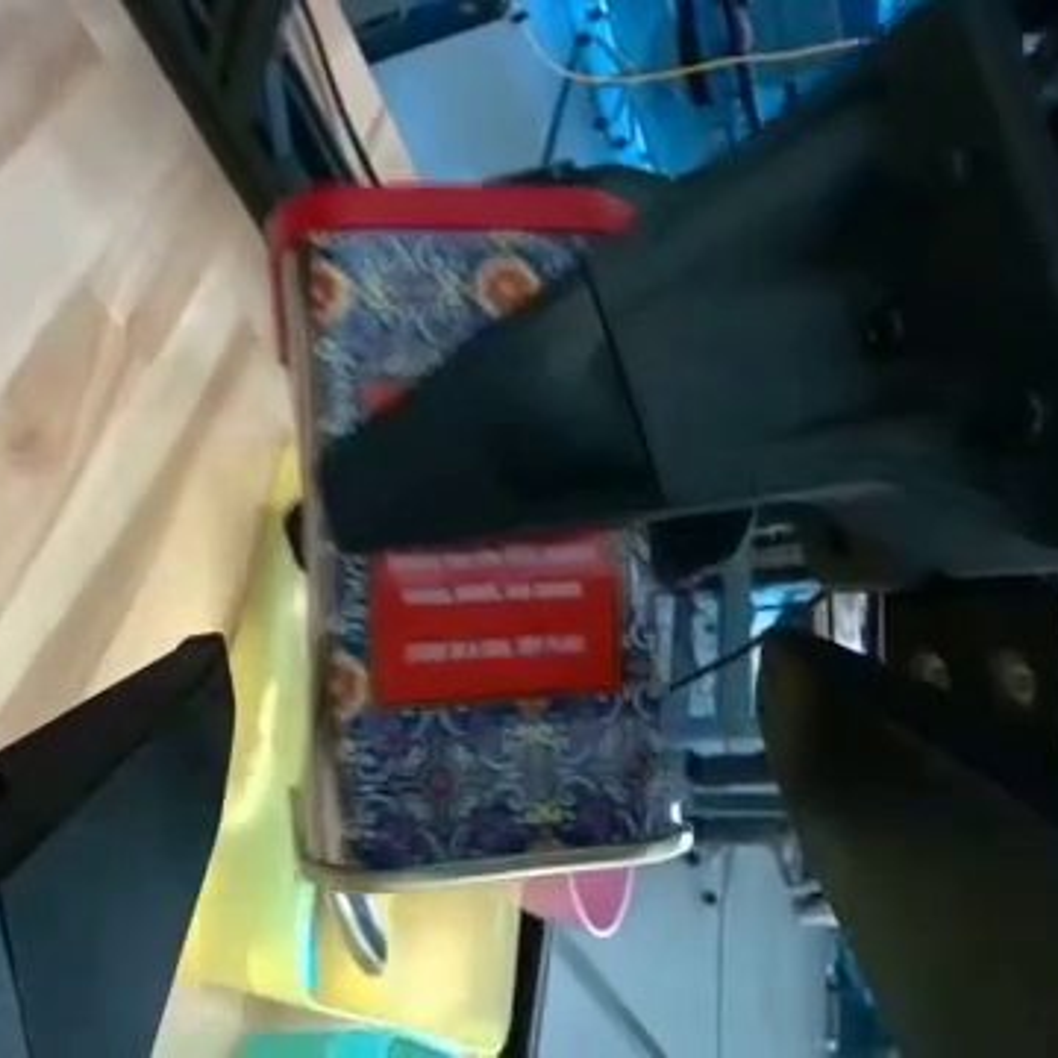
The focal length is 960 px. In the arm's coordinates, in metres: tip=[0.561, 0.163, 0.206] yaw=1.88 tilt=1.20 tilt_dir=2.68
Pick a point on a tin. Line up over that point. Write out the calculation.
Tin: pixel (480, 574)
Spot straight below the gripper: (522, 685)
Offset right in the image ≈ -0.008 m
Offset up in the image ≈ 0.011 m
Image right, in the arm's axes = (cos(yaw), sin(yaw)) = (cos(1.88), sin(1.88)) = (-0.304, 0.953)
Image up, in the arm's axes = (-sin(yaw), cos(yaw)) = (-0.953, -0.304)
Move = offset right × image right + offset up × image up = -0.008 × (-0.304, 0.953) + 0.011 × (-0.953, -0.304) = (-0.008, -0.011) m
Goal = tip + move = (0.561, 0.163) + (-0.008, -0.011) = (0.553, 0.152) m
Distance to move = √((-0.008)² + (-0.011)²) = 0.014 m
Lined up before the move (within 0.02 m)? 0.014 < 0.02, so yes
